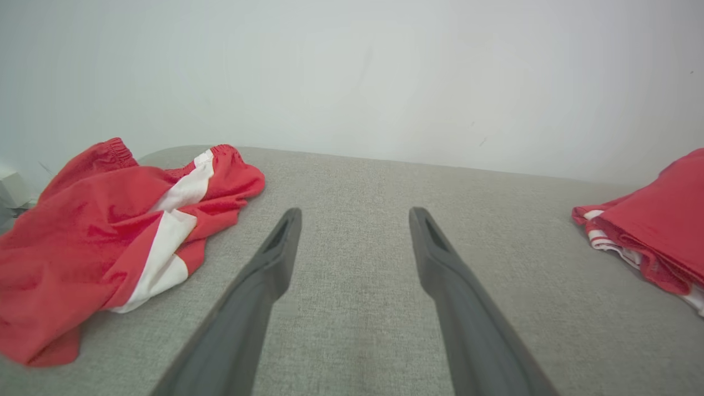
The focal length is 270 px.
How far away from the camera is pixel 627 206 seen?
265mm

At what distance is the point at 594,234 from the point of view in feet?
0.901

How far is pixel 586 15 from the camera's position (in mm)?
463

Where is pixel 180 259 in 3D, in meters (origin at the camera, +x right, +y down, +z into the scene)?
(-0.129, 0.046, 0.197)

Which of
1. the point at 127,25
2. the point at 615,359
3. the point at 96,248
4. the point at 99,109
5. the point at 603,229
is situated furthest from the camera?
the point at 99,109

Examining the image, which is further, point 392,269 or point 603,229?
point 603,229

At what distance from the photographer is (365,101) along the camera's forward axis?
1.798ft

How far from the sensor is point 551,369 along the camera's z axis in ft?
0.539

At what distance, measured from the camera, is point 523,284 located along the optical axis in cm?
21.8

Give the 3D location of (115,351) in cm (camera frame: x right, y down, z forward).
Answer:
(-14.9, 9.6, 15.7)

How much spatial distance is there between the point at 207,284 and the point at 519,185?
15.99 inches

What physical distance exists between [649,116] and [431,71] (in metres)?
0.480

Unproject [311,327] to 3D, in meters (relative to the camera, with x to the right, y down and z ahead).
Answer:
(-0.027, 0.088, 0.177)

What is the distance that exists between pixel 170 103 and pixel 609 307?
74.9 centimetres

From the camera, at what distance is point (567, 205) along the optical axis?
340 millimetres

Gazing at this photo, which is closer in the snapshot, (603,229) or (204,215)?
(204,215)

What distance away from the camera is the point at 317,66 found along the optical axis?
0.521 meters

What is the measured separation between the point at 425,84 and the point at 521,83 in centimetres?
18.8

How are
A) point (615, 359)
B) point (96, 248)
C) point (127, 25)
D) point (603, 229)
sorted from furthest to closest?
point (127, 25) → point (603, 229) → point (96, 248) → point (615, 359)

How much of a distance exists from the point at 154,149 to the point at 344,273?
625 mm

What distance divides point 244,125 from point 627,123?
0.815 metres

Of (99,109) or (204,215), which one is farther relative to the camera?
(99,109)

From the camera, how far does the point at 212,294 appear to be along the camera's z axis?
192 millimetres
